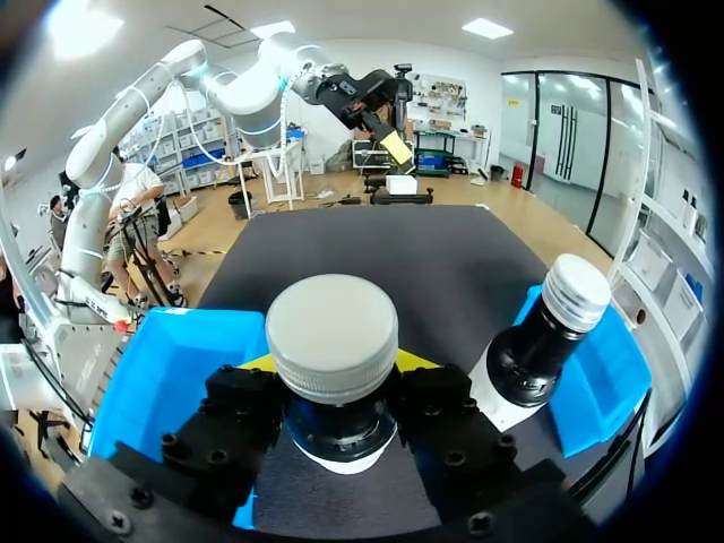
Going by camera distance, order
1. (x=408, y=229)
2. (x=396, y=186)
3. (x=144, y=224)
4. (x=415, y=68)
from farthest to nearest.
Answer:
(x=415, y=68) > (x=396, y=186) > (x=144, y=224) > (x=408, y=229)

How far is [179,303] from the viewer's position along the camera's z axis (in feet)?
4.204

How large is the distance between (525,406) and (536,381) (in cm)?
1.8

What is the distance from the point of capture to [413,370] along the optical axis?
88mm

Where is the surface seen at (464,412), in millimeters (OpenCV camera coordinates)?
(40, 51, 64)

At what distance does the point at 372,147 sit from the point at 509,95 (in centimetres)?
307.0

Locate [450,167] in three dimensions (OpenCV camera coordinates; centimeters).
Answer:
(176.7, -167.7, 364.0)

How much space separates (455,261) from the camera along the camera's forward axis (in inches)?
16.53

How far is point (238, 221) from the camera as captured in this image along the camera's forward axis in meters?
2.341

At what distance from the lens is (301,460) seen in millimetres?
165

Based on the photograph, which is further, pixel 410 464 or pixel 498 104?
pixel 498 104

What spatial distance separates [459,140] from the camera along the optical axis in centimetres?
362.0

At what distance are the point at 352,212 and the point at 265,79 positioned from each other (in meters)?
0.385

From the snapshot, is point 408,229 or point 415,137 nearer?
point 408,229

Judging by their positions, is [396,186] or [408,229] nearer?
[408,229]

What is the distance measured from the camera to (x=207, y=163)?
336.3cm

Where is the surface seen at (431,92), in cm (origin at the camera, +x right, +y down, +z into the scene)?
(144.1, -300.5, 318.1)

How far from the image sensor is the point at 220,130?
123.64 inches

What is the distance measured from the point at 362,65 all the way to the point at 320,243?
405.0 cm

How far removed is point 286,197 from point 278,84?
8.277ft

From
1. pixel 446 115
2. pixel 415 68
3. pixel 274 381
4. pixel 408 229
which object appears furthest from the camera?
pixel 446 115

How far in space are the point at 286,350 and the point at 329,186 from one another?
3.282 m

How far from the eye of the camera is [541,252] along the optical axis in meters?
1.729
